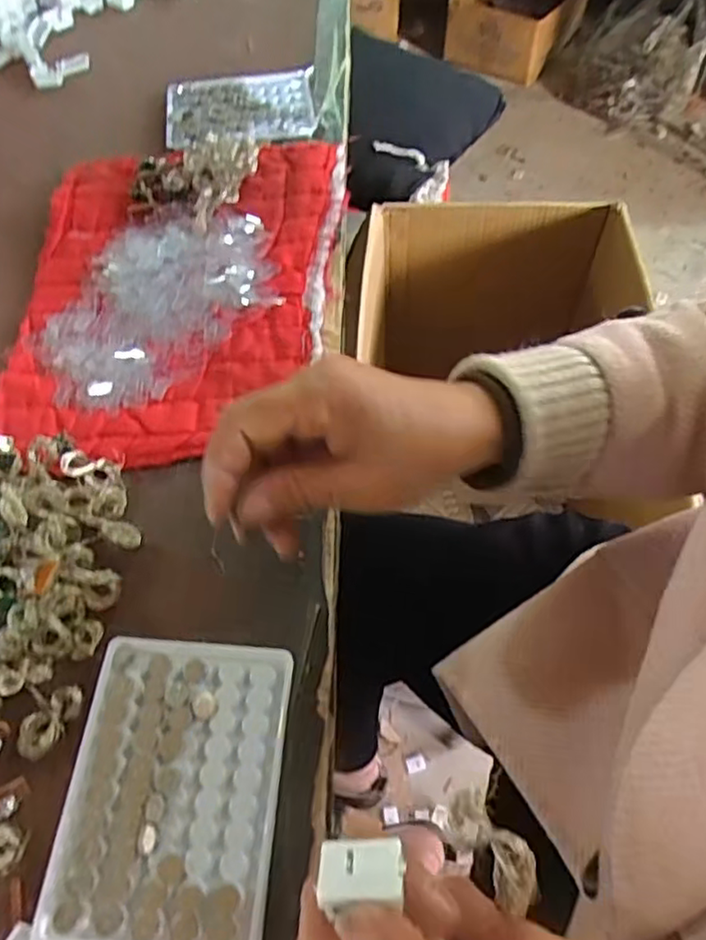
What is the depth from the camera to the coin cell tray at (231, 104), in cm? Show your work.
Edge pixels: (165, 116), (314, 104)
Physical size across the view ~ 13.4 cm
Size in the image = sqrt((314 - 165)**2 + (116 - 104)**2) = 149 px
Focal length ~ 650 px
Depth = focal length * physical size / size in the image = 650 * 13.4 / 149 = 58.5 cm
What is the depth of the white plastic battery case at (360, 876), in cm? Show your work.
Edge pixels: (317, 875), (404, 875)
Physical size across the view ~ 2.8 cm
Size in the image = 404 - 317 = 87 px
Depth = focal length * physical size / size in the image = 650 * 2.8 / 87 = 20.9 cm
